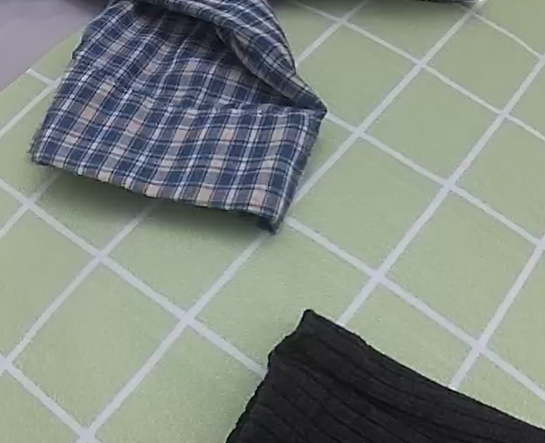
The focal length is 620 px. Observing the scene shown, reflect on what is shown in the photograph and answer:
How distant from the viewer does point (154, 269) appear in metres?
0.201

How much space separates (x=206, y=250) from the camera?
0.204 m

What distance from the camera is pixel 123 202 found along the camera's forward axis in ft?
0.708

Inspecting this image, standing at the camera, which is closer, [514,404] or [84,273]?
[514,404]

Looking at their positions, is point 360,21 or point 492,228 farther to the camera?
point 360,21

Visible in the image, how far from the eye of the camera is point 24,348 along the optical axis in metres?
0.187

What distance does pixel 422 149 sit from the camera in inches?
8.92

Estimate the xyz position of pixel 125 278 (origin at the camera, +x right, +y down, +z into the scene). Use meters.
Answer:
(-0.048, 0.018, 0.199)

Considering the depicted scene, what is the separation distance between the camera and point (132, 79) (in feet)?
0.770

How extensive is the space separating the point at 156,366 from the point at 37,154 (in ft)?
0.283

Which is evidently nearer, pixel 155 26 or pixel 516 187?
pixel 516 187

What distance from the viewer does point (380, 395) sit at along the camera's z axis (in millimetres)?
165

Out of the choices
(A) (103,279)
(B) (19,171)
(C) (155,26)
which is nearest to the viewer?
(A) (103,279)

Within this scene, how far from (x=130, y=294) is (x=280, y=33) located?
0.115m

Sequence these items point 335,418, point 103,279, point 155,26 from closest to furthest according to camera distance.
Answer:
point 335,418, point 103,279, point 155,26

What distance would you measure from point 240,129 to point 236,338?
2.95 inches

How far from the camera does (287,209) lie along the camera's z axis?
212 mm

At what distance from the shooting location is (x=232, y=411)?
175 mm

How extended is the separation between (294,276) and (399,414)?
57 millimetres

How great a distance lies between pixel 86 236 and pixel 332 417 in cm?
10.5

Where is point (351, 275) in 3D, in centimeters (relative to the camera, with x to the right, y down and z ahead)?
(2.5, 1.7, 19.8)

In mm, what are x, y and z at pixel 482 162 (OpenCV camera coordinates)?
(78, -25, 224)

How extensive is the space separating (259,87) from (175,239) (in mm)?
70
